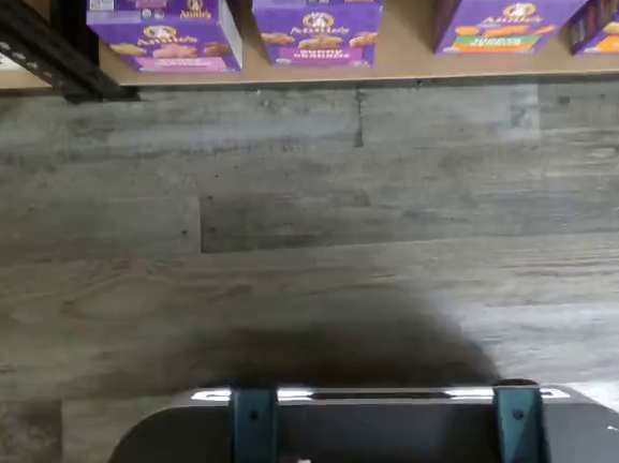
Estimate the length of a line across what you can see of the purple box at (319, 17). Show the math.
Real size ≈ 13.6 cm
Opposite edges: (255, 17), (380, 17)
Apparent size = 380 - 255 = 125 px
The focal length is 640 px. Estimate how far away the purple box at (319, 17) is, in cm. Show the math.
Distance = focal length · real size / apparent size = 640 · 13.6 / 125 = 69.6 cm
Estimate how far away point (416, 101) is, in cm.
95.5
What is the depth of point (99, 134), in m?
0.941
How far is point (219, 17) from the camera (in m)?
0.683
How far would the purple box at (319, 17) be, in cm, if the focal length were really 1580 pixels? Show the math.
Distance = focal length · real size / apparent size = 1580 · 13.6 / 125 = 171.9 cm
